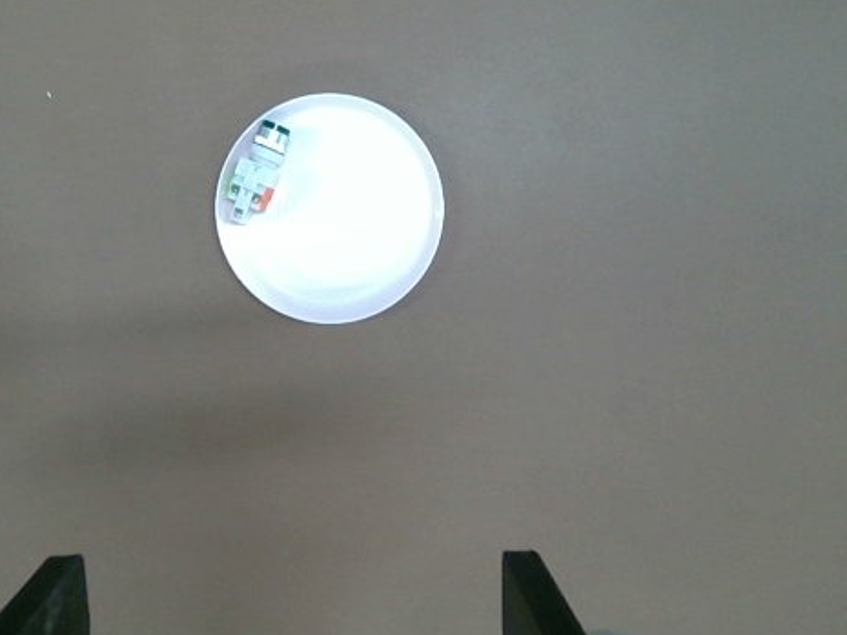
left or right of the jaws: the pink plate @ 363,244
Right
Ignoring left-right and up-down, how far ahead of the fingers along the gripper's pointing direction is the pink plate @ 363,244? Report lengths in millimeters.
429 mm
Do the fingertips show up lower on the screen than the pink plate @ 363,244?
Yes
